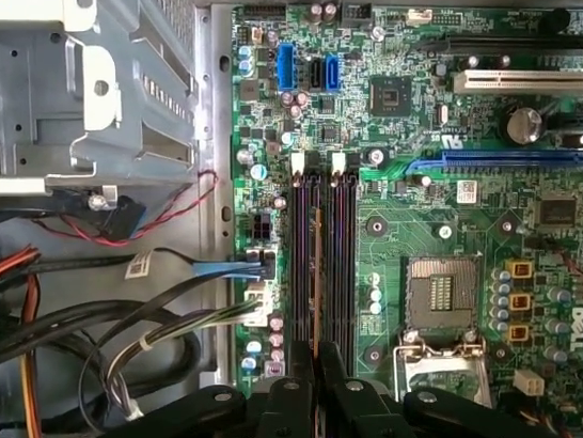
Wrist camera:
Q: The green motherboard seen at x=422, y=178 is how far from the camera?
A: Maybe 22.7 cm.
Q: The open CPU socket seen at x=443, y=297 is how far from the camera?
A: Maybe 24.3 cm.
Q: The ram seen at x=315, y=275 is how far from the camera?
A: Maybe 23.2 cm.
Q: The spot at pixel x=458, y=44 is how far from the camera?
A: Maybe 22.3 cm.
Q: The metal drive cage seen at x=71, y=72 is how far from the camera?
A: Maybe 23.7 cm.
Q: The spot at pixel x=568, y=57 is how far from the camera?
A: Maybe 23.6 cm.
